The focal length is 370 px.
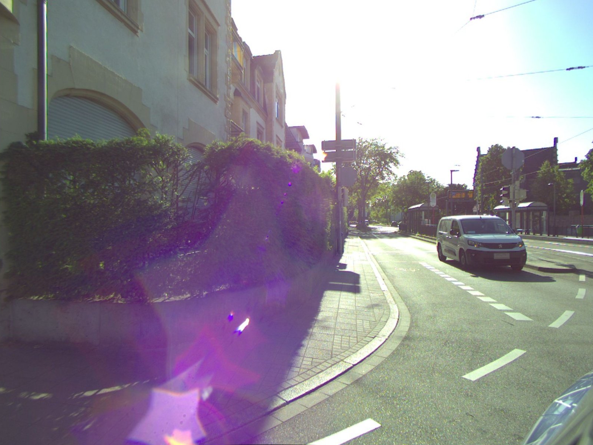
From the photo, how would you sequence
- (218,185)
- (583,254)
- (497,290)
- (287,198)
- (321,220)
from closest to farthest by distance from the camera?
(218,185) < (287,198) < (321,220) < (497,290) < (583,254)

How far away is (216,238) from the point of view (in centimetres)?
453

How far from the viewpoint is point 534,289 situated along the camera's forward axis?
28.6 ft

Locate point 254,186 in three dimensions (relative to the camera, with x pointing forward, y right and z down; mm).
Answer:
(5367, -628, -513)

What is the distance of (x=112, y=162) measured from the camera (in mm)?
4049

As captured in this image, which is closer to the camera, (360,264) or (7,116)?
(7,116)

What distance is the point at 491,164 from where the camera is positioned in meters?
71.4

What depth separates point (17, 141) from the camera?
171 inches

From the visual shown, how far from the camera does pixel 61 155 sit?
4231 millimetres

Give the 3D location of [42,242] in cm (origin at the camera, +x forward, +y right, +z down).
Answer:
(407, -294, 22)

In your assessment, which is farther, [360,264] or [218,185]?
[360,264]

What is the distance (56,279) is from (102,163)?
141 cm

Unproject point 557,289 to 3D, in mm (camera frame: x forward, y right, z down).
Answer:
(8617, 5774, 1438)

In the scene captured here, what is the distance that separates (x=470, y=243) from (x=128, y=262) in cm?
1117

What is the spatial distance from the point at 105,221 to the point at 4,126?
5.78 ft

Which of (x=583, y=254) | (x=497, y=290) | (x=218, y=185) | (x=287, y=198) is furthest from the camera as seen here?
(x=583, y=254)

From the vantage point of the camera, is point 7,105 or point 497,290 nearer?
point 7,105

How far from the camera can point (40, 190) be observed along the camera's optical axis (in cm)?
416

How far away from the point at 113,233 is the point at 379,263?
11562 mm

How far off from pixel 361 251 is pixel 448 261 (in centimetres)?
517

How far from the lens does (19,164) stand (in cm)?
423

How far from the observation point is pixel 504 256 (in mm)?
12006

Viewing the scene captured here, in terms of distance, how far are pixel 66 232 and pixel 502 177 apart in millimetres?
78198
